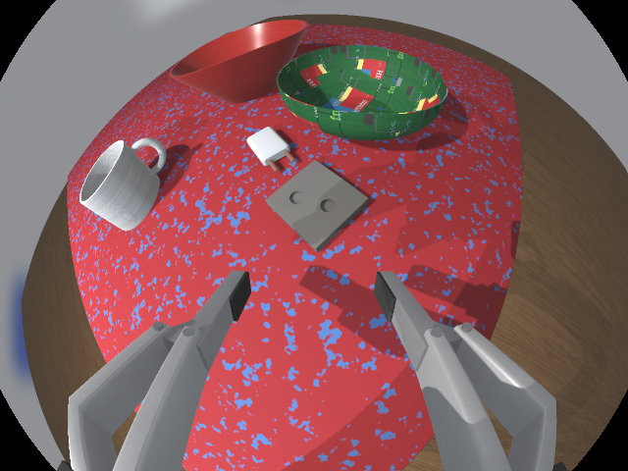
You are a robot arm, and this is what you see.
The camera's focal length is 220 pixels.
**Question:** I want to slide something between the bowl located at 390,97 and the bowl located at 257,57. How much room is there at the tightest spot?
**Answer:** 1.9 centimetres

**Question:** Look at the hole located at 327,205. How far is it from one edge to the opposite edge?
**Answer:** 1.3 centimetres

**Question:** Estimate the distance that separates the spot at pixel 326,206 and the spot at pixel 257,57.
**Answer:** 19.2 centimetres

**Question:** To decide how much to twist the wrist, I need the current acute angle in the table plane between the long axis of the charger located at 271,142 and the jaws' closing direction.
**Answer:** 56°

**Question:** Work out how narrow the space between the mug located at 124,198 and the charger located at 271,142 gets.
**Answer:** 10.8 centimetres

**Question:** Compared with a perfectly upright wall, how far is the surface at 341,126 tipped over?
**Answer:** 10°

